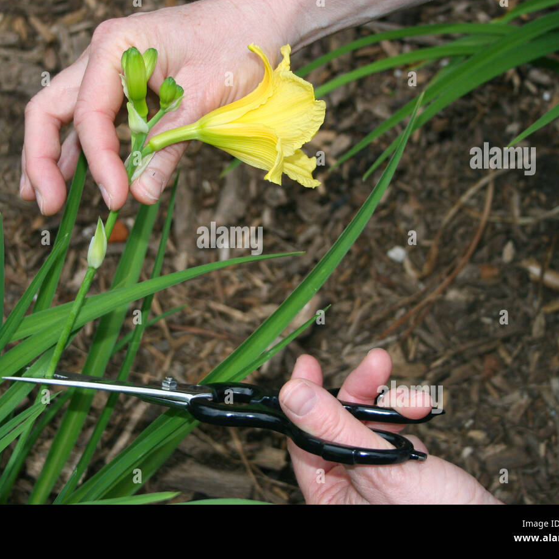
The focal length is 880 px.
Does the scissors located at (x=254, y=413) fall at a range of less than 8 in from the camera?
No.
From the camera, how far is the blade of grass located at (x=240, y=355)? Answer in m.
It's 0.370 m away.
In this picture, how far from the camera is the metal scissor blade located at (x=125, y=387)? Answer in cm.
It's roughly 35.7 cm from the lens.
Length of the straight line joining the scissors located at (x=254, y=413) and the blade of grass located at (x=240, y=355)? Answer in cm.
Roughly 2.8 cm in a straight line.
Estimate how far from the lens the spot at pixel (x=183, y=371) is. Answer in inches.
It's roughly 21.0 in from the lens.
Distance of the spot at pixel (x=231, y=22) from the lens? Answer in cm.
It's roughly 40.4 cm from the lens.
